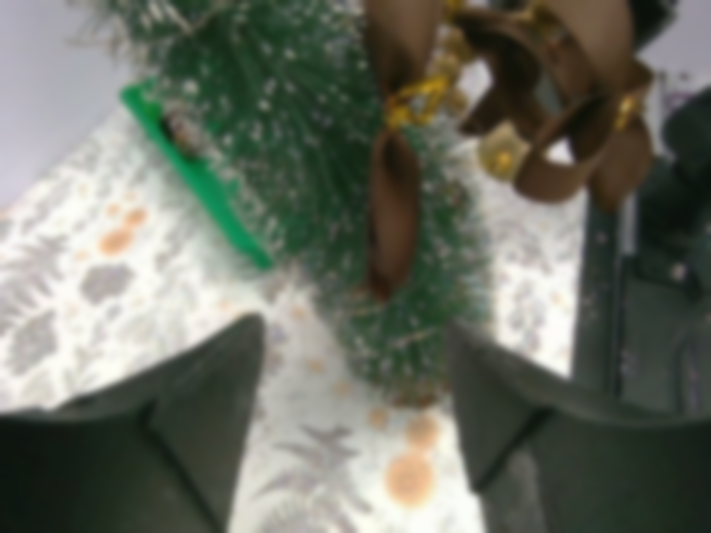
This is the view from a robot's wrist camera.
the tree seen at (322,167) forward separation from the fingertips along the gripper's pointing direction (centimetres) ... 2.2
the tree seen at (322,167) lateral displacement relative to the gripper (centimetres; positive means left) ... +0.8
